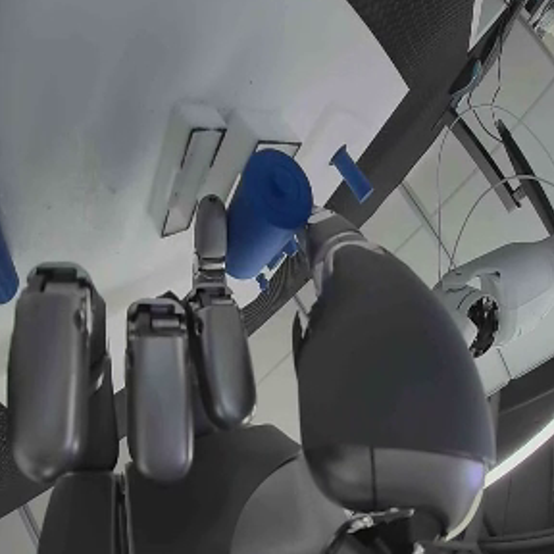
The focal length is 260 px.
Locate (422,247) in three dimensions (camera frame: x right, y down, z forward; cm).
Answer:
(93.9, -15.2, 152.0)

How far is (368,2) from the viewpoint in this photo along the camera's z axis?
0.115 m

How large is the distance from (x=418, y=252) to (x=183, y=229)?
5.633 feet

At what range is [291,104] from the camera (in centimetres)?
13.8

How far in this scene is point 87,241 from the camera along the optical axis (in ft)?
0.322

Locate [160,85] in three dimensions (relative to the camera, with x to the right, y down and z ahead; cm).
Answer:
(-4.1, -5.5, 7.7)

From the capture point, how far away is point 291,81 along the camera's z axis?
0.124m

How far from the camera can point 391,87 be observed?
0.710 feet

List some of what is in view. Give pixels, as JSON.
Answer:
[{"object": "board", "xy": [54, 12]}]

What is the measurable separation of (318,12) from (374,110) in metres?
0.153

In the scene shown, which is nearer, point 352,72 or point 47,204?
point 47,204

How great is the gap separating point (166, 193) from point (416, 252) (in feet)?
5.718

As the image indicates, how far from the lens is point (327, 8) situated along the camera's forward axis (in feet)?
0.327

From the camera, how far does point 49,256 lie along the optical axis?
0.274 feet

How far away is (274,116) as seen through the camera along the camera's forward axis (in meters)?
0.135

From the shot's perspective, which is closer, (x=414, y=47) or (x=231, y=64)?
(x=231, y=64)

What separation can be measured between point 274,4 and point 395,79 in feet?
0.607

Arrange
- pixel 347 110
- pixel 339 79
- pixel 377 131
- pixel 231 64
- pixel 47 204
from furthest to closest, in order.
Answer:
pixel 377 131, pixel 347 110, pixel 339 79, pixel 231 64, pixel 47 204
